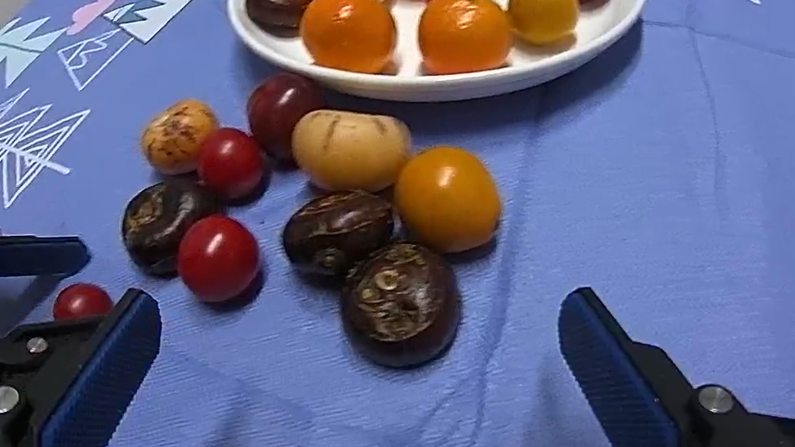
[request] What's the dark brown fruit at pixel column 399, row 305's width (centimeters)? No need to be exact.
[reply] 4 cm.
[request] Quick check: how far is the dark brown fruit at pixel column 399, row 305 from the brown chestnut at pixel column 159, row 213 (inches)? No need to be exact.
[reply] 4 in.
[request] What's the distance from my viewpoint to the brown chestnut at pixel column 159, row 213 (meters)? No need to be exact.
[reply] 0.20 m.
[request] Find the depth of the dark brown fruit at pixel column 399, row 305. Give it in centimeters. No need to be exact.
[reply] 15 cm.
